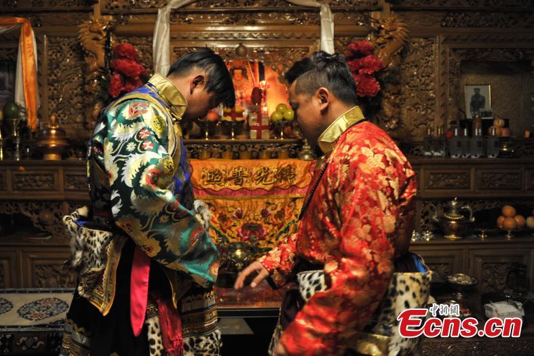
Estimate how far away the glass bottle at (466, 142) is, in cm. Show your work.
Edge pixels: (465, 127), (466, 157)
Real span ≈ 29.9 cm
Span in the image = √((466 - 465)² + (157 - 127)²) = 30 px
Focal length ≈ 430 px
Distance from the camera = focal length · real span / span in the image = 430 · 29.9 / 30 = 428.6 cm
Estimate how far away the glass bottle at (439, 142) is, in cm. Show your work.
Edge pixels: (439, 127), (439, 156)
Real span ≈ 30.2 cm
Span in the image = 156 - 127 = 29 px
Distance from the camera = focal length · real span / span in the image = 430 · 30.2 / 29 = 447.8 cm
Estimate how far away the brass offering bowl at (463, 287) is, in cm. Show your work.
Edge pixels: (447, 282), (477, 282)
Real span ≈ 22.2 cm
Span in the image = 477 - 447 = 30 px
Distance from the camera = focal length · real span / span in the image = 430 · 22.2 / 30 = 318.2 cm
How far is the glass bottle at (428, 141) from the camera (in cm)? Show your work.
Edge pixels: (428, 126), (427, 156)
Real span ≈ 30.0 cm
Span in the image = √((428 - 427)² + (156 - 126)²) = 30 px
Distance from the camera = focal length · real span / span in the image = 430 · 30.0 / 30 = 430.0 cm
